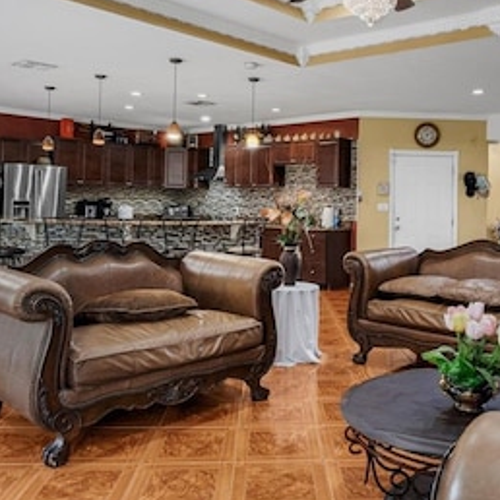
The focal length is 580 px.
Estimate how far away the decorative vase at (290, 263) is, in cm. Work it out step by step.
Edges: (290, 245), (291, 286)
Actual size ≈ 30.0 cm
Apparent size = √((291 - 290)² + (286 - 245)²) = 41 px
Distance from the camera = focal length × actual size / apparent size = 580 × 30.0 / 41 = 424.4 cm
